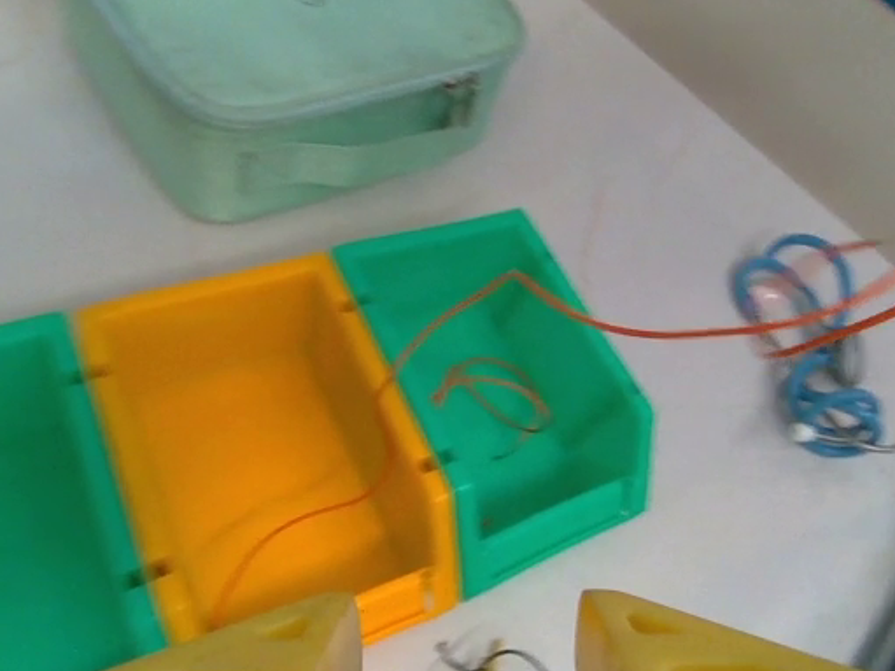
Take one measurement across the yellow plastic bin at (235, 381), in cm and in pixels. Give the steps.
Physical size ≈ 12.0 cm
Edges: (130, 504), (414, 419)
Size in the image = √((414 − 130)² + (504 − 419)²) = 296 px
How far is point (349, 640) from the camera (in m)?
0.09
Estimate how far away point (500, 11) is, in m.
0.47
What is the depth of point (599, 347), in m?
0.36
